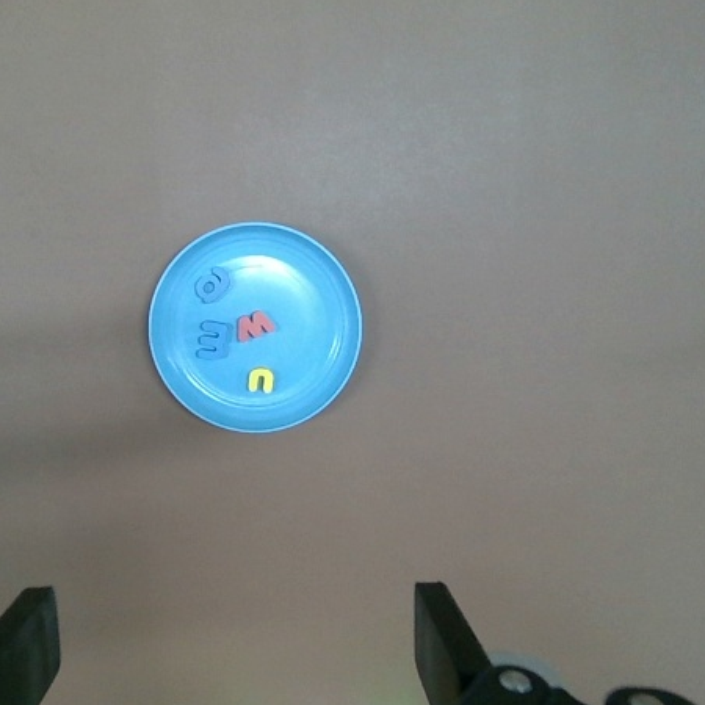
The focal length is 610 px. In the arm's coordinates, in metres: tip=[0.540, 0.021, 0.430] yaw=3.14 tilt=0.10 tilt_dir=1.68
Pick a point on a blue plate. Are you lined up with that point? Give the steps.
Blue plate: pixel (254, 314)
Going straight down, the gripper lands at: (256, 337)
Error right in the image ≈ -0.002 m
Error up in the image ≈ 0.022 m
Image right, in the arm's axes = (cos(yaw), sin(yaw)) = (cos(3.14), sin(3.14)) = (-1.000, 0.002)
Image up, in the arm's axes = (-sin(yaw), cos(yaw)) = (-0.002, -1.000)
Move = error right × image right + error up × image up = -0.002 × (-1.000, 0.002) + 0.022 × (-0.002, -1.000) = (0.002, -0.022) m
New position = tip + move = (0.540, 0.021) + (0.002, -0.022) = (0.542, -0.001) m
Length of the move = √(0.002² + (-0.022)²) = 0.022 m
Lined up (within 0.02 m)? 0.022 ≥ 0.02, so no
